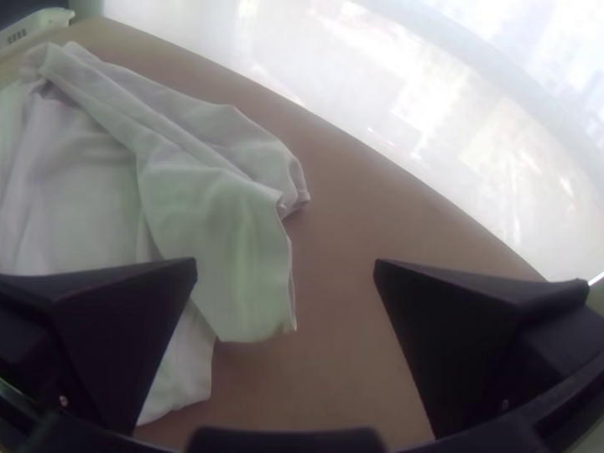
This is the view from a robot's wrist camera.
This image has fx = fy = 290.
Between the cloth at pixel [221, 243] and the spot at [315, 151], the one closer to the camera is the cloth at pixel [221, 243].
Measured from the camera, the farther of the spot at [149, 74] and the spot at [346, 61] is the spot at [346, 61].
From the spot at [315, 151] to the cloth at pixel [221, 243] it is 196mm.
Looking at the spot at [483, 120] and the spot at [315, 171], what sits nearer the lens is the spot at [315, 171].
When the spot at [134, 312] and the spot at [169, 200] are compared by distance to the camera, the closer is the spot at [134, 312].
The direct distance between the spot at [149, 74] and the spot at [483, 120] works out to 607mm.
